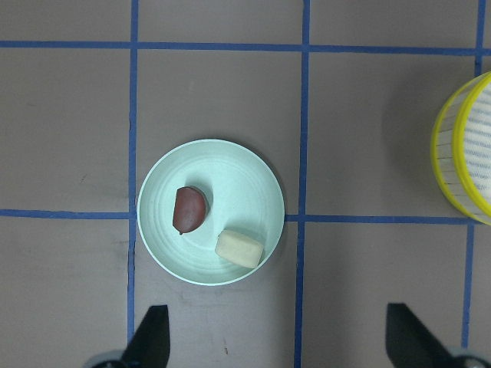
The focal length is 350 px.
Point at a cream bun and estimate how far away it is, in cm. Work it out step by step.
Position in the image: (239, 248)
Edges: (217, 241), (261, 257)
Apparent span = sqrt((261 - 217)^2 + (257 - 241)^2) = 47 px
Actual span: about 6.2 cm
Distance from the camera = focal length * actual span / apparent span = 350 * 6.2 / 47 = 46.2 cm
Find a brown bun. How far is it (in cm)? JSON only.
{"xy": [189, 211], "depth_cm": 46.8}
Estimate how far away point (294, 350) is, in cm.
51.6
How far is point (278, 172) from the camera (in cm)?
50.8
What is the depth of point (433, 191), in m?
0.508
